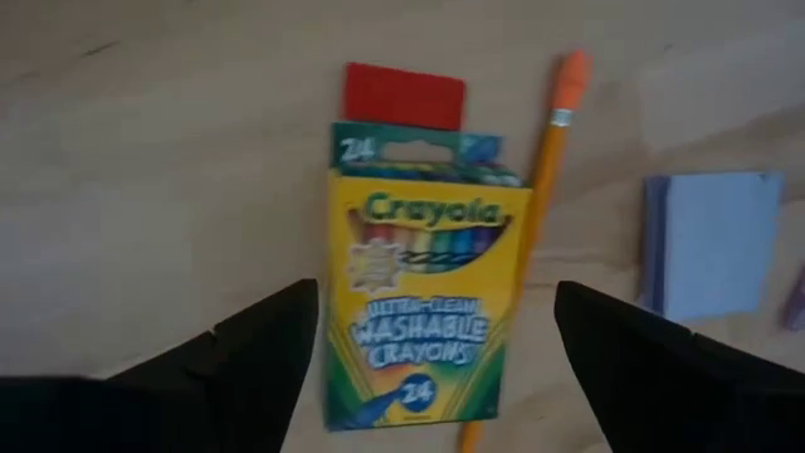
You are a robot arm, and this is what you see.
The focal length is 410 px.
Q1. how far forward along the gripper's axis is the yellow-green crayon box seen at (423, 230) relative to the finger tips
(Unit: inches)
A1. 1.6 in.

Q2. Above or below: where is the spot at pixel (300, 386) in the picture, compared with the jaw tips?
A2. Below.

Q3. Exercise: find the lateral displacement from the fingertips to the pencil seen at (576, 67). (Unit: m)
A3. 0.061 m to the right.

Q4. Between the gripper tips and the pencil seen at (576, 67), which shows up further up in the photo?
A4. The pencil seen at (576, 67).

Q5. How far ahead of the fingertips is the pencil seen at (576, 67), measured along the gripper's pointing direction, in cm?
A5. 8.6 cm.

